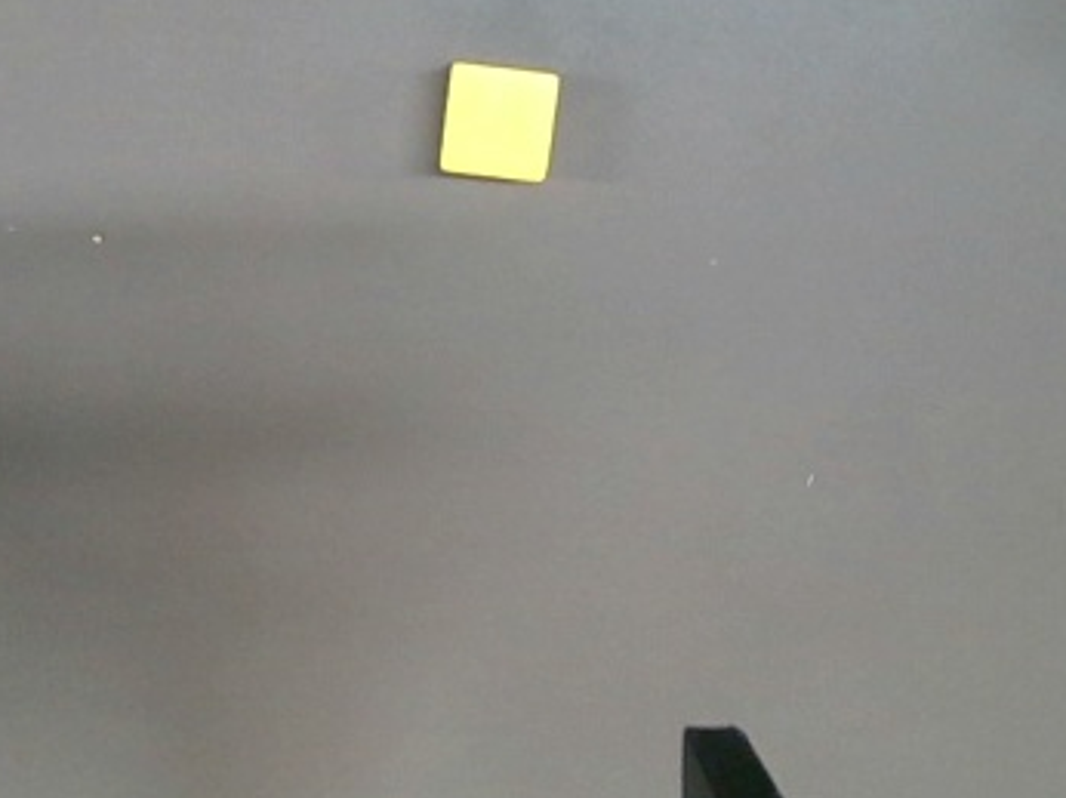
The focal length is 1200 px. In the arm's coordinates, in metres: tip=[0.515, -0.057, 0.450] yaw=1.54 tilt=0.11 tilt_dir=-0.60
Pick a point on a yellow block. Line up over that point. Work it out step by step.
Yellow block: pixel (497, 112)
Going straight down, the gripper lands at: (434, 249)
Error right in the picture ≈ 0.031 m
Error up in the picture ≈ 0.071 m
Picture right, in the arm's axes = (cos(yaw), sin(yaw)) = (cos(1.54), sin(1.54)) = (0.031, 1.000)
Picture up, in the arm's axes = (-sin(yaw), cos(yaw)) = (-1.000, 0.031)
Move = error right × picture right + error up × picture up = 0.031 × (0.031, 1.000) + 0.071 × (-1.000, 0.031) = (-0.070, 0.033) m
Goal = tip + move = (0.515, -0.057) + (-0.070, 0.033) = (0.445, -0.024) m
Distance to move = √((-0.070)² + 0.033²) = 0.077 m
Lined up before the move (within 0.02 m)? 0.077 ≥ 0.02, so no
